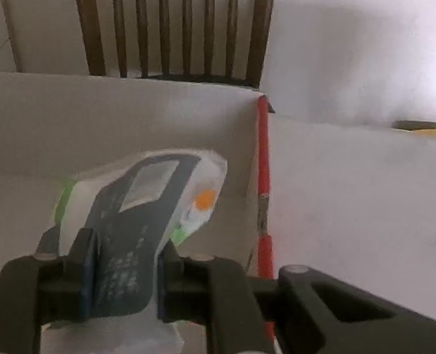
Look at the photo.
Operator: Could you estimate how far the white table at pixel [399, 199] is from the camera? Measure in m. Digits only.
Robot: 0.386
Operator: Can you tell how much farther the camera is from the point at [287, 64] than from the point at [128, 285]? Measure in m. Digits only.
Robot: 1.009
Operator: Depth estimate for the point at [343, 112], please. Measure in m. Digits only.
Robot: 1.227
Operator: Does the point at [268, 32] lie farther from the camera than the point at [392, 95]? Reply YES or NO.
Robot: NO
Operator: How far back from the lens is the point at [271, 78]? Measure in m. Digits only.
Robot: 1.156
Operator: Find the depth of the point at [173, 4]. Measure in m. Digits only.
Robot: 0.959
